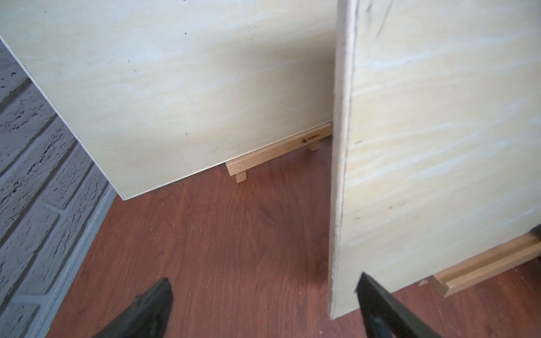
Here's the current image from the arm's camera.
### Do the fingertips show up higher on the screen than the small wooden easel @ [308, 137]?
No.

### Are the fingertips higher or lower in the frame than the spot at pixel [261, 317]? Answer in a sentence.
In the frame, the fingertips appear higher than the spot at pixel [261, 317].

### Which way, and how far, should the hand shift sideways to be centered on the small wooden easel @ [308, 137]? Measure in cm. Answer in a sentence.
To line the gripper up with the small wooden easel @ [308, 137], it needs to move 7.4 cm to the right.

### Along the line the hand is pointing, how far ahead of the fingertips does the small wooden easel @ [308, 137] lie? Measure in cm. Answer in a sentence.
The axial distance from the jaws to the small wooden easel @ [308, 137] is 25.7 cm.

